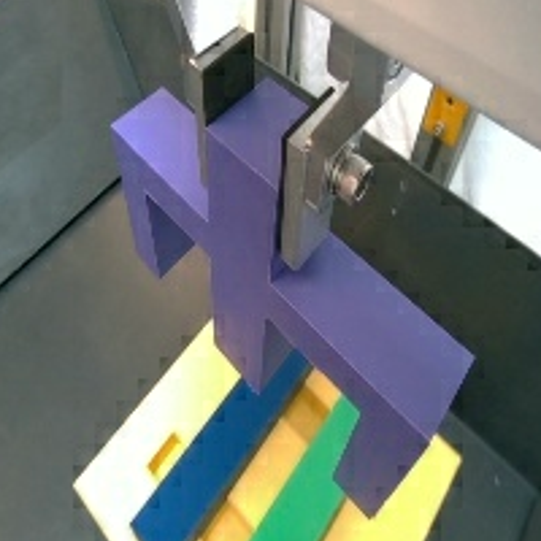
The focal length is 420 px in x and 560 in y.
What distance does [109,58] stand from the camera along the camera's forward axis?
21.45 inches

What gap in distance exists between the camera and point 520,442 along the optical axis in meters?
0.402

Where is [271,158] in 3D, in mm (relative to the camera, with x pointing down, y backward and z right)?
(-26, -130, 0)

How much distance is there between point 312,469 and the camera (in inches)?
12.70

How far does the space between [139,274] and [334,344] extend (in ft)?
1.279

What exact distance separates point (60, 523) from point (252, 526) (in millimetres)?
181

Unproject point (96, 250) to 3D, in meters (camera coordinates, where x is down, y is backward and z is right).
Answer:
(-0.019, -0.500, -0.213)

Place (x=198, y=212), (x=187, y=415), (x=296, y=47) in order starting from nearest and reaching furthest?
(x=198, y=212) < (x=187, y=415) < (x=296, y=47)

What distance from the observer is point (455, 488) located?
0.403m

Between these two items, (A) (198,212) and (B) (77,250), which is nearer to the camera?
(A) (198,212)

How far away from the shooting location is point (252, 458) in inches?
13.54

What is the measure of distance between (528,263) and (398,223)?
4.20 inches

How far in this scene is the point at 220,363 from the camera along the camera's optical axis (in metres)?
0.386

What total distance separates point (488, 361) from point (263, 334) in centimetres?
30.7

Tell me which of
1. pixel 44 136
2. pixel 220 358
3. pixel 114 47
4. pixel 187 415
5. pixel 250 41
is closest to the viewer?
pixel 250 41

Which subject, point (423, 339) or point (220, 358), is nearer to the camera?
point (423, 339)

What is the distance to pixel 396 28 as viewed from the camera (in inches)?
2.82

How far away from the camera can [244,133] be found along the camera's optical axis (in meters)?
0.135

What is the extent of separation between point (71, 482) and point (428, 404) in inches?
14.13

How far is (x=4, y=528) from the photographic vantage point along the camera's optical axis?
35.4 centimetres

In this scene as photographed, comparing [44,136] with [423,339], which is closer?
[423,339]

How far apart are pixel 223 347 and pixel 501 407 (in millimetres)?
317

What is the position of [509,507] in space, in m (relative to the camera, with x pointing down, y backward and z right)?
(0.165, -0.399, 0.221)
